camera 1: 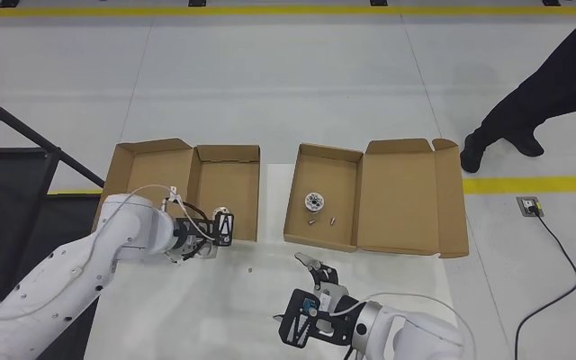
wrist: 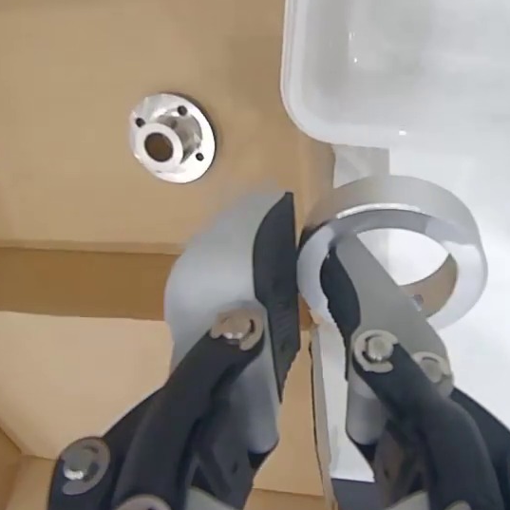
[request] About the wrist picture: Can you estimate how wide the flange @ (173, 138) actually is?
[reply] about 0.051 m
